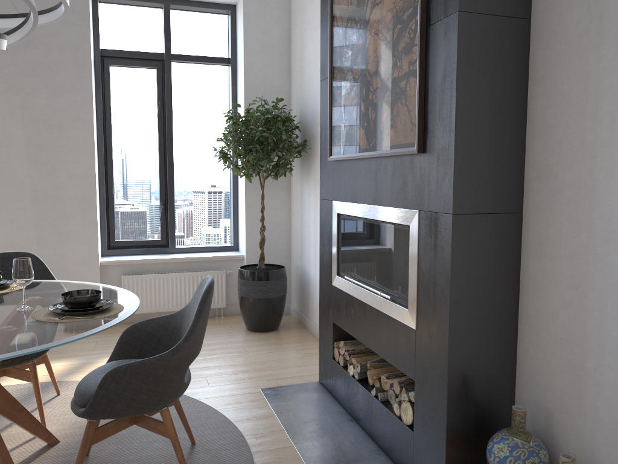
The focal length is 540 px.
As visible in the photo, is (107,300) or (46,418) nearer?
(107,300)

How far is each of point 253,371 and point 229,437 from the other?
0.96 metres

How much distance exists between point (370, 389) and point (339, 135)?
1.40m

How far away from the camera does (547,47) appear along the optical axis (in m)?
1.95

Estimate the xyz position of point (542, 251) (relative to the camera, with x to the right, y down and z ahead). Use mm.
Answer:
(877, 74, 2007)

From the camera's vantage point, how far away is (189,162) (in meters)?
5.30

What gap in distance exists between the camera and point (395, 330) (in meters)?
2.47

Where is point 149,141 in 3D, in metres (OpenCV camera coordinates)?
(-1.54, -0.88, 5.17)

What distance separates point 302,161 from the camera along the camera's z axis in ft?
15.8

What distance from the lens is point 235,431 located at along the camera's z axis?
2.82 meters

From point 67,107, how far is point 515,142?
379 cm

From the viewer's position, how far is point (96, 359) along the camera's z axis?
396cm

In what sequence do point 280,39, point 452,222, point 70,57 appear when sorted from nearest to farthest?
point 452,222
point 70,57
point 280,39

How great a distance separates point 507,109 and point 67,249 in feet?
12.7

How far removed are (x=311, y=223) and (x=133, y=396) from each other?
2697 mm

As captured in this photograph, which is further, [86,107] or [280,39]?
[280,39]

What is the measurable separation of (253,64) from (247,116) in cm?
70

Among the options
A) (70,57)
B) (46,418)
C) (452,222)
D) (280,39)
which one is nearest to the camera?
(452,222)

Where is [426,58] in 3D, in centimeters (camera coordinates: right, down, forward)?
(47, -70, 215)

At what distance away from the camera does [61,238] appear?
4.58 meters

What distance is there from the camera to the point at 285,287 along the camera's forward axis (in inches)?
184

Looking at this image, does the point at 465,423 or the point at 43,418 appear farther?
the point at 43,418

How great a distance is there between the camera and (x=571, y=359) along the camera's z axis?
1.89m
